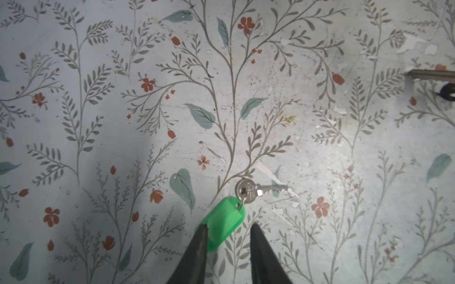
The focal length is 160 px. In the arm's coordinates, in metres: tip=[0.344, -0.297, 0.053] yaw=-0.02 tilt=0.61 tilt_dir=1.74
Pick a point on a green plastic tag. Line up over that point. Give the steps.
Green plastic tag: pixel (223, 225)
Where the gripper would land: (231, 215)
Offset right in the image: about -0.007 m
Offset up in the image: about -0.007 m
Image right, in the arm's axes = (cos(yaw), sin(yaw)) = (cos(-0.02), sin(-0.02)) = (1.000, -0.020)
Image up, in the arm's axes = (-sin(yaw), cos(yaw)) = (0.020, 1.000)
Move = offset right * image right + offset up * image up = -0.007 * (1.000, -0.020) + (-0.007) * (0.020, 1.000) = (-0.007, -0.007) m
Goal = tip + move = (0.344, -0.297) + (-0.007, -0.007) = (0.337, -0.304) m
Length of the move = sqrt((-0.007)^2 + (-0.007)^2) = 0.010 m
Already lined up (within 0.02 m)? 0.010 < 0.02, so yes
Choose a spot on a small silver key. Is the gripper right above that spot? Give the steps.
Small silver key: pixel (250, 193)
Where the gripper would land: (231, 215)
Offset right in the image: about 0.016 m
Offset up in the image: about 0.016 m
Image right, in the arm's axes = (cos(yaw), sin(yaw)) = (cos(-0.02), sin(-0.02)) = (1.000, -0.020)
Image up, in the arm's axes = (-sin(yaw), cos(yaw)) = (0.020, 1.000)
Move = offset right * image right + offset up * image up = 0.016 * (1.000, -0.020) + 0.016 * (0.020, 1.000) = (0.016, 0.016) m
Goal = tip + move = (0.344, -0.297) + (0.016, 0.016) = (0.360, -0.281) m
Length of the move = sqrt(0.016^2 + 0.016^2) = 0.023 m
Lined up (within 0.02 m)? 0.023 >= 0.02, so no
